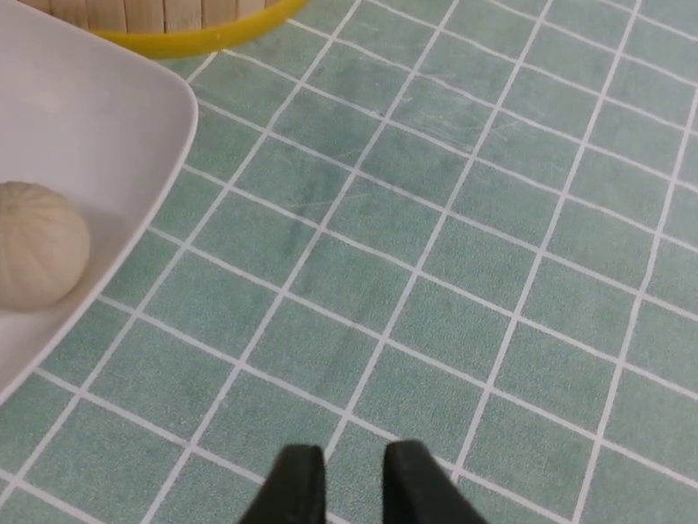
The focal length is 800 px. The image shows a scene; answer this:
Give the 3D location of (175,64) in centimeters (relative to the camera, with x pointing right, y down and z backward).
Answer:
(-8.9, -10.2, -41.7)

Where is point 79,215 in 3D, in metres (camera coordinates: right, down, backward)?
(-0.107, -0.019, -0.317)

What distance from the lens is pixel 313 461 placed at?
0.108 meters

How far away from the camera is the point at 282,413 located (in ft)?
1.035

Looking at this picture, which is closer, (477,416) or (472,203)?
(477,416)

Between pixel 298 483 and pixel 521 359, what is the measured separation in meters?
0.261

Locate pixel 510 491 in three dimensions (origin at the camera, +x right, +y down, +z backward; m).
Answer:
(0.063, 0.089, -0.311)

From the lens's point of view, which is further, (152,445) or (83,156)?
(83,156)

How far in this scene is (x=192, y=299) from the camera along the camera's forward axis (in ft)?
1.112

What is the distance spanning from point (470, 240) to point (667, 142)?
0.137m

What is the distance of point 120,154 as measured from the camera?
0.367 meters

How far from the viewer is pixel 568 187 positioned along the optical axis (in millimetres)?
408

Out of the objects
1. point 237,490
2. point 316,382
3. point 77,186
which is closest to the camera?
point 237,490

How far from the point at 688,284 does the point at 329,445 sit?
19.2 centimetres

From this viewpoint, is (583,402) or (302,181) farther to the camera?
(302,181)

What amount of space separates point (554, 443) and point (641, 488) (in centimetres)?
3.7

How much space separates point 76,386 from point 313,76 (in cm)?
20.7

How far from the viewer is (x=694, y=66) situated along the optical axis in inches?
18.84

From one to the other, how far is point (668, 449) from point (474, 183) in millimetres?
150

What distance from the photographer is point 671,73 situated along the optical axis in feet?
1.549

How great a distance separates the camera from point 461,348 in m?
0.345

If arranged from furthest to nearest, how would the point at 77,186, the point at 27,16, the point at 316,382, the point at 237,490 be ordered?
1. the point at 27,16
2. the point at 77,186
3. the point at 316,382
4. the point at 237,490

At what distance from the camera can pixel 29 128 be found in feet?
1.211
